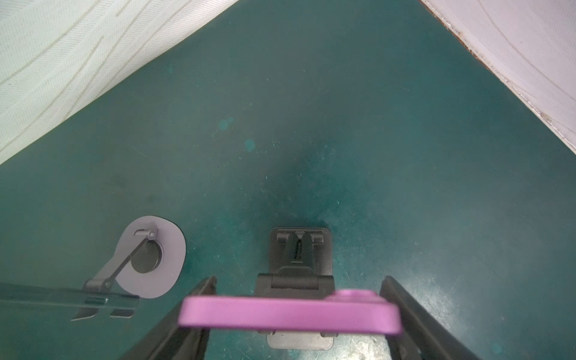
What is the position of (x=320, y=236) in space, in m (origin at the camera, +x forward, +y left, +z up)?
(0.221, -0.024, -0.064)

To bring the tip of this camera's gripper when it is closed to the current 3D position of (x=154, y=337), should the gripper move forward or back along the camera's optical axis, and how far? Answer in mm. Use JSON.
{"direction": "back", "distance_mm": 34}

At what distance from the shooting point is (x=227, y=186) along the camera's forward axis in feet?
0.81

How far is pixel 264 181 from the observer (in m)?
0.25

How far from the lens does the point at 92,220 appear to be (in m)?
0.25

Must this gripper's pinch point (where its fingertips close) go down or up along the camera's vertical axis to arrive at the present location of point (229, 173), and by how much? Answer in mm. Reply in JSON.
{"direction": "up", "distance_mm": 50}

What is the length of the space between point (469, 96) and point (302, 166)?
0.736 ft

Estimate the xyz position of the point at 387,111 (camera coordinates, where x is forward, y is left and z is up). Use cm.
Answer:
(25.4, -11.2, 7.2)

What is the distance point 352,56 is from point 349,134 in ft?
0.33

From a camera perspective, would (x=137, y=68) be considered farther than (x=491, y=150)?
Yes

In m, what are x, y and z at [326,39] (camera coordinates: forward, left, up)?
(0.275, -0.038, 0.170)

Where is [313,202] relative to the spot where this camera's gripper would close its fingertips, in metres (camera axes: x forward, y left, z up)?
(0.145, -0.019, 0.019)

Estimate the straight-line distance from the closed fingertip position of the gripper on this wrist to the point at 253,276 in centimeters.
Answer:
15.4

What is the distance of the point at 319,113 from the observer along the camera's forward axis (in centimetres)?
25.7

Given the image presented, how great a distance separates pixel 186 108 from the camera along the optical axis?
266mm

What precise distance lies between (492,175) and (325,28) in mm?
269

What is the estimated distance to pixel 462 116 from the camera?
249 millimetres

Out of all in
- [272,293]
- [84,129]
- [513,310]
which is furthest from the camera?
[84,129]

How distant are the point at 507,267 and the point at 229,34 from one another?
43.0 centimetres

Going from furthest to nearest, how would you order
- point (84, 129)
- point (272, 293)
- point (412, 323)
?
point (84, 129), point (272, 293), point (412, 323)

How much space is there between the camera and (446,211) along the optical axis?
0.23m

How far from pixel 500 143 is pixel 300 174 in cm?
24.0

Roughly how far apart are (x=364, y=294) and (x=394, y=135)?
21.6 cm

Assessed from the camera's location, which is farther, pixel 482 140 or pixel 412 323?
pixel 482 140

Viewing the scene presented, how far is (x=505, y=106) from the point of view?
0.25 m

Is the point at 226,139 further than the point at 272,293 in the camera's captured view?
Yes

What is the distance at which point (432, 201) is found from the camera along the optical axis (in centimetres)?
23.4
